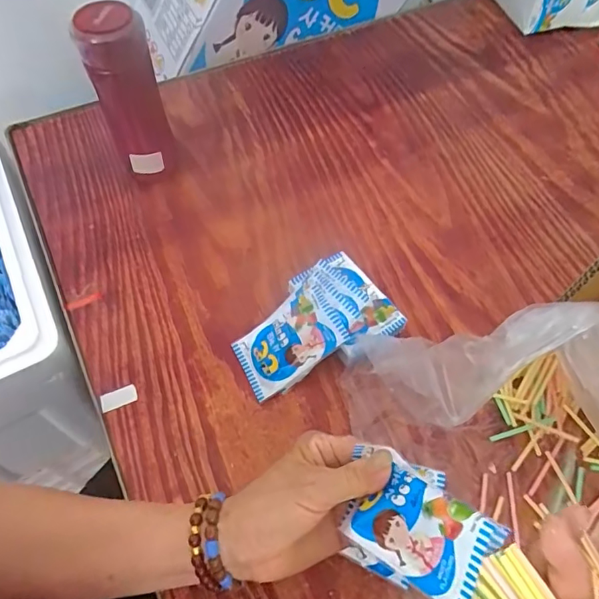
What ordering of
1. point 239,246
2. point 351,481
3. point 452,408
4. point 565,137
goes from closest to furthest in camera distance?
point 351,481
point 452,408
point 239,246
point 565,137

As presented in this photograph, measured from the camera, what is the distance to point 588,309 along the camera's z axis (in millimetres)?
304

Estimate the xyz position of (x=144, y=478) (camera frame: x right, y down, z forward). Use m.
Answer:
(-0.132, 0.153, 0.412)

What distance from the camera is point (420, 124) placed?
65.1 centimetres

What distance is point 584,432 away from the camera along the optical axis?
422 mm

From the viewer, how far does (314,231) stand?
1.831 ft

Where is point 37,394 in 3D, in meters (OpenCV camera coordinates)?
(-0.265, 0.096, 0.488)

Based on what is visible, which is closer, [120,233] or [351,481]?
[351,481]

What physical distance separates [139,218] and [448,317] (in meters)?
0.366

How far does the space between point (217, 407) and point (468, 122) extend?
0.499 metres

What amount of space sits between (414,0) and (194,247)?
71.4cm

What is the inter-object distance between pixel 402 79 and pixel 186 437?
58.1 cm

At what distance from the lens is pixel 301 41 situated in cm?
77.5

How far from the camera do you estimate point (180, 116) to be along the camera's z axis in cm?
68.5

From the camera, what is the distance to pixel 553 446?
41.9 cm

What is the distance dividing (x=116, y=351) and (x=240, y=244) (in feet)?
0.578

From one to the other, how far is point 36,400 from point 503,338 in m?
0.448

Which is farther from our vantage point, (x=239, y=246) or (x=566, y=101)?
(x=566, y=101)

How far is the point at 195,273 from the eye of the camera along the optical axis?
52.6 cm

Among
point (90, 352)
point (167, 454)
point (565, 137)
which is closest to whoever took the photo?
point (167, 454)

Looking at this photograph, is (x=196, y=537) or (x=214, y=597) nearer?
(x=196, y=537)

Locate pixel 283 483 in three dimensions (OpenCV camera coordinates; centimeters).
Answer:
(-1.0, 11.7, 30.7)

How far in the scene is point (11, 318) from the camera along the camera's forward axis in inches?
18.73
